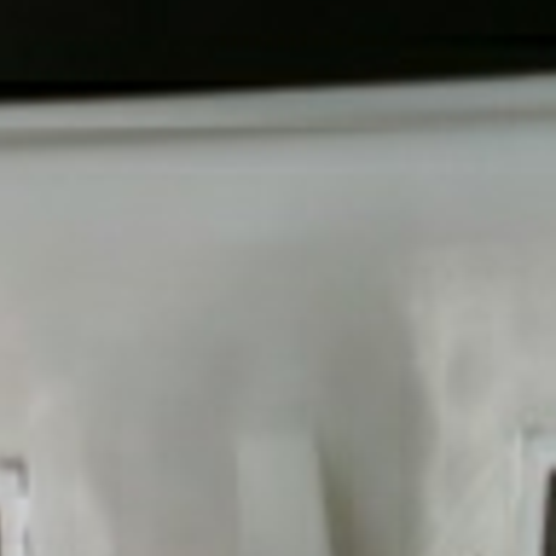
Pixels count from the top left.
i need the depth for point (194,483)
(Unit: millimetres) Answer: 115
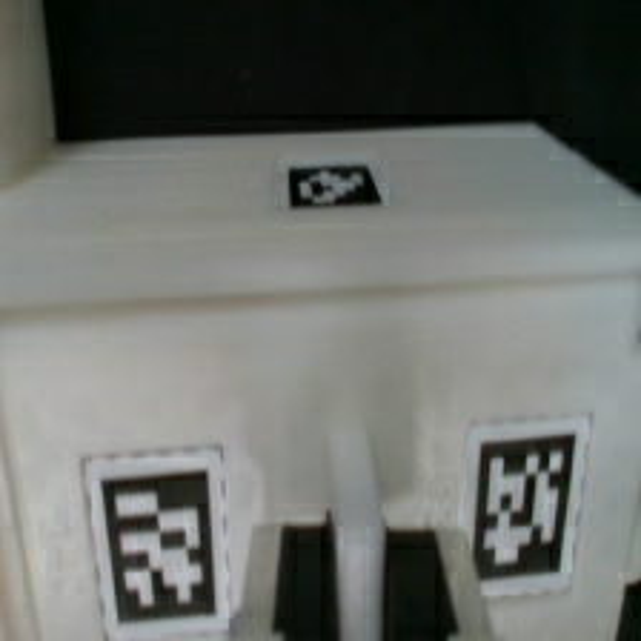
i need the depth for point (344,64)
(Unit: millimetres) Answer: 124
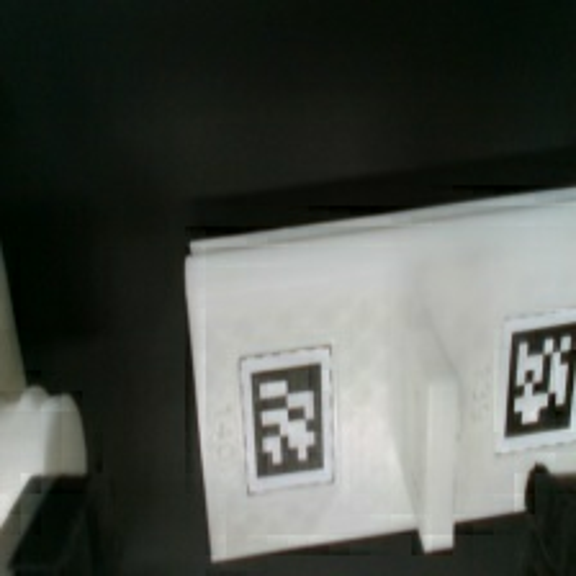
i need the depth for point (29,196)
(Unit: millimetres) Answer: 112
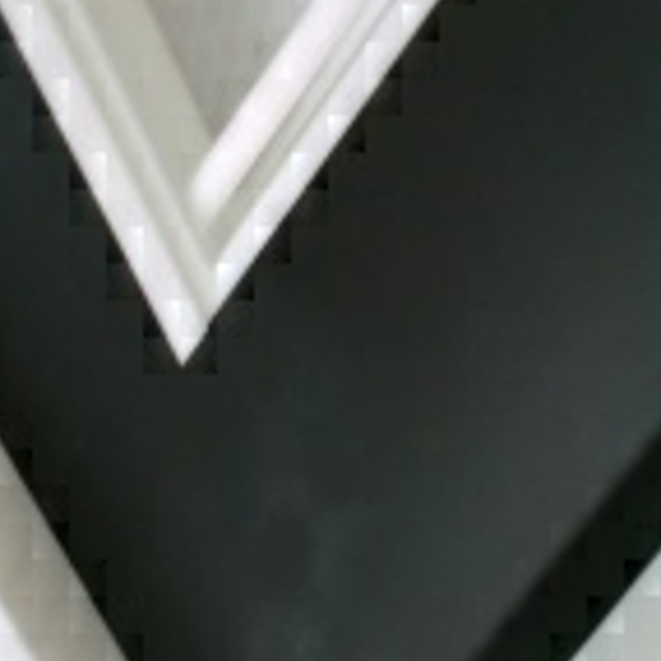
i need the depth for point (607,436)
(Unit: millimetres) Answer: 207
